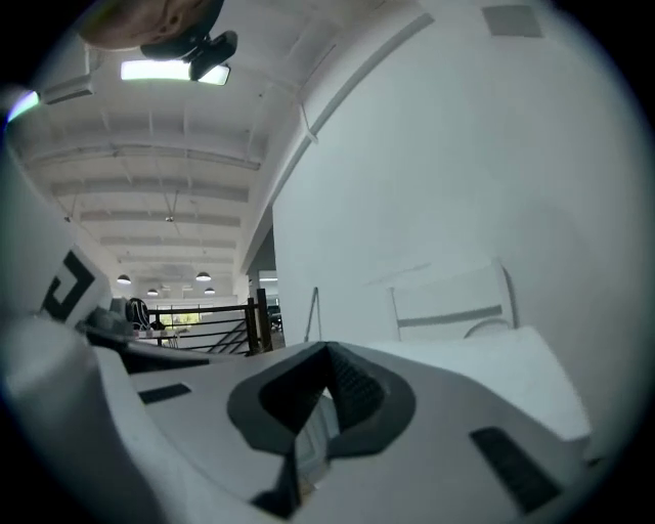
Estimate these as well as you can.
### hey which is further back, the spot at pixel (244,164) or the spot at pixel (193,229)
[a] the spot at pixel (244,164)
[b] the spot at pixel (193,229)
[b]

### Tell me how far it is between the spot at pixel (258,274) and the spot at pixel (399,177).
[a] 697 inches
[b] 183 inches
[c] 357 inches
[b]

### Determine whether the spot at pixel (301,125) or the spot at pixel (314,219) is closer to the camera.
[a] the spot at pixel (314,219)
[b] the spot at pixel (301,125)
[a]

